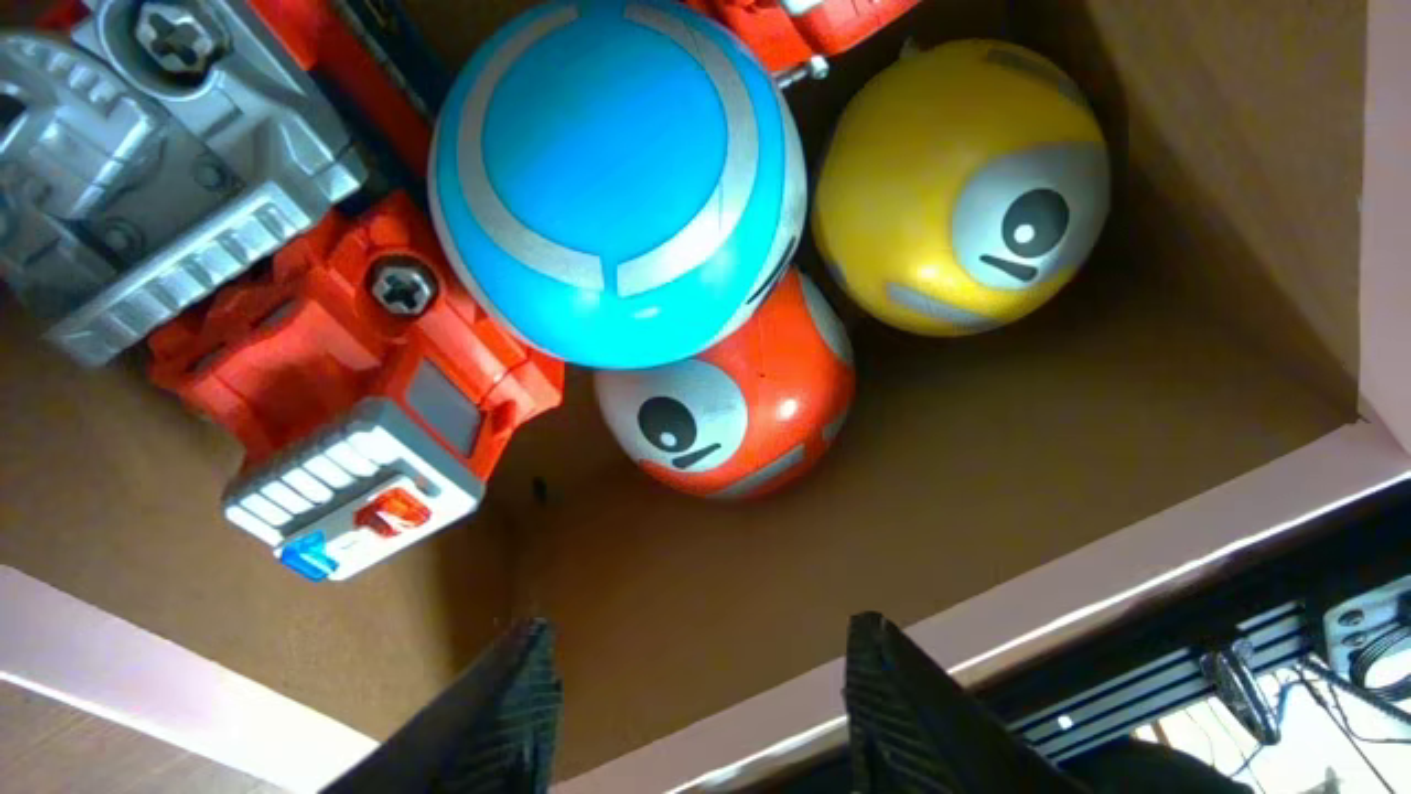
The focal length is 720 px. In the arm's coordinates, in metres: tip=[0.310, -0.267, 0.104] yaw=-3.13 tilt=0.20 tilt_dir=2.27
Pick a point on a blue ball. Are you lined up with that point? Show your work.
Blue ball: pixel (620, 184)
Going straight down, the gripper lands at: (664, 392)
Error right in the image ≈ -0.006 m
Error up in the image ≈ 0.051 m
Image right, in the arm's axes = (cos(yaw), sin(yaw)) = (cos(-3.13), sin(-3.13)) = (-1.000, -0.012)
Image up, in the arm's axes = (-sin(yaw), cos(yaw)) = (0.012, -1.000)
Move = error right * image right + error up * image up = -0.006 * (-1.000, -0.012) + 0.051 * (0.012, -1.000) = (0.007, -0.051) m
New position = tip + move = (0.310, -0.267) + (0.007, -0.051) = (0.317, -0.318) m
Length of the move = sqrt(0.007^2 + (-0.051)^2) = 0.051 m
Lined up (within 0.02 m)? 0.051 >= 0.02, so no
